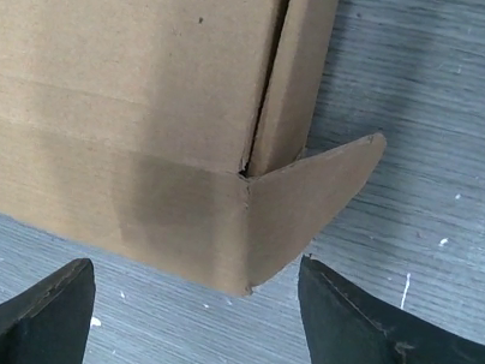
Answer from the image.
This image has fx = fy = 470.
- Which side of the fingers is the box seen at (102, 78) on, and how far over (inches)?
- Best guess: 1.0 in to the left.
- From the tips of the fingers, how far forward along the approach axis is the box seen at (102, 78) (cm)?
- About 3.2 cm, forward only.
